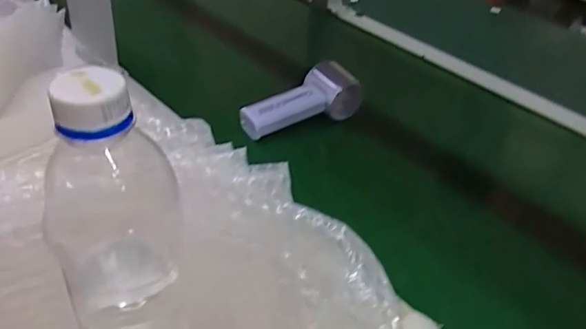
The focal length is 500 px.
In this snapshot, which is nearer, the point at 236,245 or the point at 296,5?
the point at 236,245

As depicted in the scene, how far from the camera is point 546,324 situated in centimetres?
44.1

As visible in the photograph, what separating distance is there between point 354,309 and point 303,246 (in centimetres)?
5.0

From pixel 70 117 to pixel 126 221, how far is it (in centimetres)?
11.4

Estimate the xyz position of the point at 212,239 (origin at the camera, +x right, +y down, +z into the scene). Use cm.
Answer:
(-5.0, 4.7, 31.6)

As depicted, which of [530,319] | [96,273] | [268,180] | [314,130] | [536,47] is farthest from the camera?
[536,47]

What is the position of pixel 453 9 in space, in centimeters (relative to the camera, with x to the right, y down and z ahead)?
(35.1, -33.9, 109.8)

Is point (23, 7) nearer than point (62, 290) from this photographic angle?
No

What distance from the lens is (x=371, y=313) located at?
1.011 ft

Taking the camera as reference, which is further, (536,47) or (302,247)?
(536,47)

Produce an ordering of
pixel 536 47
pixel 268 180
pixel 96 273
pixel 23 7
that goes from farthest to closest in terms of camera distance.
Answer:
1. pixel 536 47
2. pixel 23 7
3. pixel 268 180
4. pixel 96 273

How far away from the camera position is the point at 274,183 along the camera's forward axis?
361mm

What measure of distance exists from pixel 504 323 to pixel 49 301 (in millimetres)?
373

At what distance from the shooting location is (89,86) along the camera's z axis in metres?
0.20

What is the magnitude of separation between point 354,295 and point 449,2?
0.93 meters

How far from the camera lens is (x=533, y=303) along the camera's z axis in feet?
1.47

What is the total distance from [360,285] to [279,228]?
0.06 metres

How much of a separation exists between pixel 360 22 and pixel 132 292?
71.9cm

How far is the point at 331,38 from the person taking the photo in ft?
2.95

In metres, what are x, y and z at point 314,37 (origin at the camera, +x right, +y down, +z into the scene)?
(0.040, -0.235, 0.929)

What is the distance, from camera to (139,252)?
30.6cm

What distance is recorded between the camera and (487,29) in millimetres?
1147

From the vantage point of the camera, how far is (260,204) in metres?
0.32
